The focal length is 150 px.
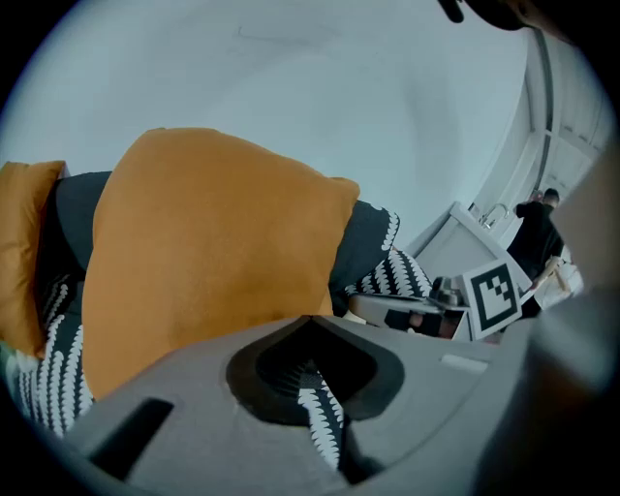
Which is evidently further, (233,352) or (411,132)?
(411,132)

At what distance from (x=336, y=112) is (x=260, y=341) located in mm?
387

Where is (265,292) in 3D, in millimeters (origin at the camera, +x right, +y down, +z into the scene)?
(-39, 41, 123)

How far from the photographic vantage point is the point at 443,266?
0.605m

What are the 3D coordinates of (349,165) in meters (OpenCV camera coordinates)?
(0.098, -0.201, 0.333)

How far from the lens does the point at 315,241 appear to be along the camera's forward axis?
0.507 ft

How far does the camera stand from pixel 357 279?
1.594 ft

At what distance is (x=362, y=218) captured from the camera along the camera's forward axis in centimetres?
38.6

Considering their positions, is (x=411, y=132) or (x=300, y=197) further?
(x=411, y=132)

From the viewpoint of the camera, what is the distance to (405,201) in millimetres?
462

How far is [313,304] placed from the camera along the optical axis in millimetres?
157

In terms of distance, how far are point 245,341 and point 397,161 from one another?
49.8 cm

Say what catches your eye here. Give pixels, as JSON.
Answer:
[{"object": "pillow", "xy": [202, 262]}]

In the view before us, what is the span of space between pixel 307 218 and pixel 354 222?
259 millimetres

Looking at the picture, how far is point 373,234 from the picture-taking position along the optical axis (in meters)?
0.412

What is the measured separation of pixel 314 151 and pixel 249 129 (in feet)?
0.476

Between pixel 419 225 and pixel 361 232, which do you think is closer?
pixel 361 232

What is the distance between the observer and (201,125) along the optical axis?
0.197 metres
